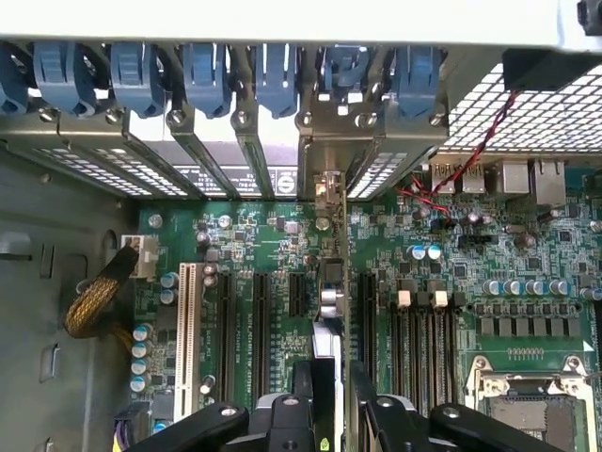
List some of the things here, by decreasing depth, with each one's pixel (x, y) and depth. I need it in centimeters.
- cylindrical capacitor: [589, 294]; 21.9 cm
- black PCIe slot: [261, 288]; 21.8 cm
- cylindrical capacitor: [532, 287]; 21.6 cm
- black PCIe slot: [226, 312]; 21.6 cm
- cylindrical capacitor: [169, 280]; 21.5 cm
- cylindrical capacitor: [490, 287]; 21.5 cm
- cylindrical capacitor: [558, 287]; 21.5 cm
- cylindrical capacitor: [512, 287]; 21.4 cm
- cylindrical capacitor: [168, 297]; 21.3 cm
- cylindrical capacitor: [208, 382]; 21.0 cm
- cylindrical capacitor: [140, 349]; 20.8 cm
- cylindrical capacitor: [139, 366]; 20.6 cm
- cylindrical capacitor: [139, 383]; 20.5 cm
- white PCI slot: [187, 383]; 20.3 cm
- blue plastic latch: [205, 75]; 10.3 cm
- blue plastic latch: [416, 78]; 10.2 cm
- blue plastic latch: [135, 77]; 10.2 cm
- blue plastic latch: [63, 78]; 10.2 cm
- blue plastic latch: [276, 65]; 10.1 cm

